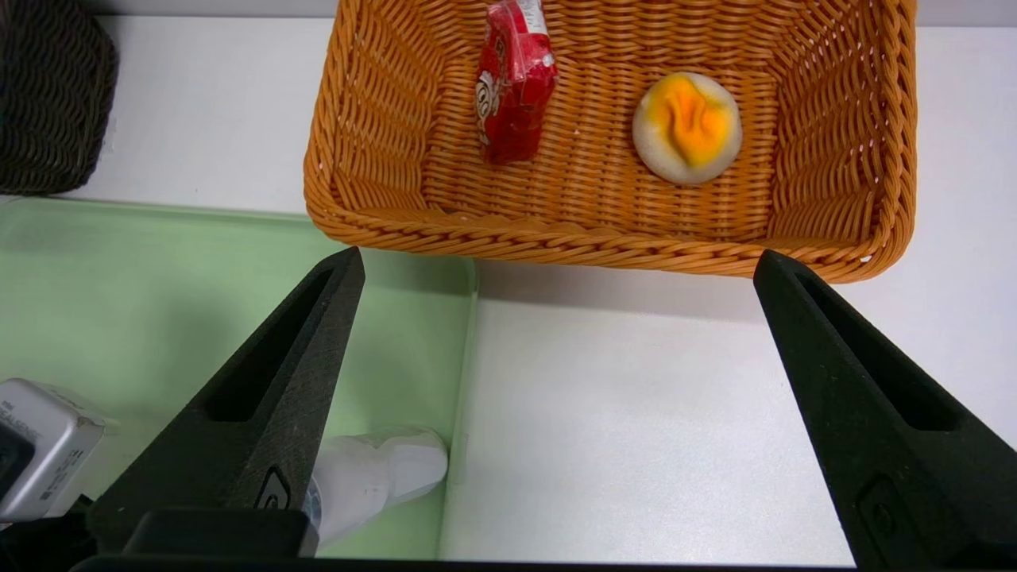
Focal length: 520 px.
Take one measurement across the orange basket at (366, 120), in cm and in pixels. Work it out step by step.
Actual size ≈ 29.5 cm
Edge pixels: (309, 141), (915, 141)
Size in the image = 915 − 309 = 606 px
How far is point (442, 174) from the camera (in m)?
0.34
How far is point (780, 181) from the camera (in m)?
0.31
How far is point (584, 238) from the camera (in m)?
0.24
